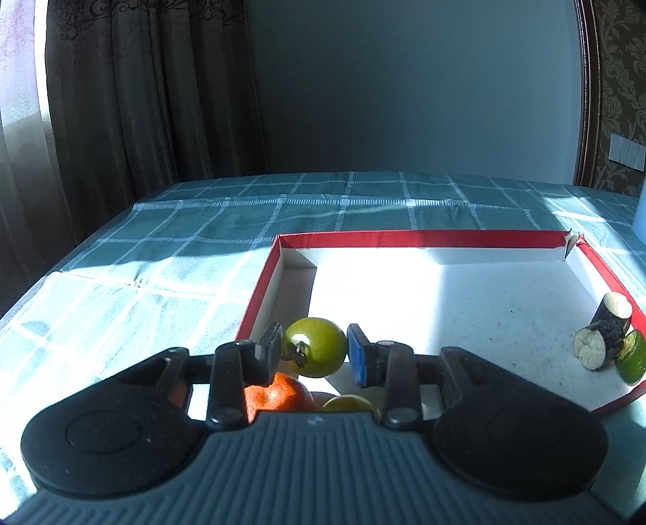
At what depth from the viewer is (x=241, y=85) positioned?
105.9 cm

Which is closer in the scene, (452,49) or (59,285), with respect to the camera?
(59,285)

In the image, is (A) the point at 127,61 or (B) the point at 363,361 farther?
(A) the point at 127,61

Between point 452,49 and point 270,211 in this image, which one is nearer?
point 270,211

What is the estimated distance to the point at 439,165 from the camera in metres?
1.008

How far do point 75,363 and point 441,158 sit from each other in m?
1.140

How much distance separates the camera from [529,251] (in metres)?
0.252

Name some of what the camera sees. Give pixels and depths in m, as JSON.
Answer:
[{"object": "green tomato", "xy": [315, 346], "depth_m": 0.135}]

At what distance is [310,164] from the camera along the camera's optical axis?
1207mm

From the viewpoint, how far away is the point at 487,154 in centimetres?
90.8

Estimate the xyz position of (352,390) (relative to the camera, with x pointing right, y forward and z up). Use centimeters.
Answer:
(2.3, 17.0, -8.2)

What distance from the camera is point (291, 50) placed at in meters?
0.973

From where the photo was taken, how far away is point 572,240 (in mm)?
238

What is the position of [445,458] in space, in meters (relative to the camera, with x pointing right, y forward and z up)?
(0.025, 0.044, -0.039)

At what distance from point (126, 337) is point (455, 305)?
0.909 ft

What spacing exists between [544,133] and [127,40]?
1312 mm

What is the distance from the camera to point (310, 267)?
0.917ft

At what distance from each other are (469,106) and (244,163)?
895mm
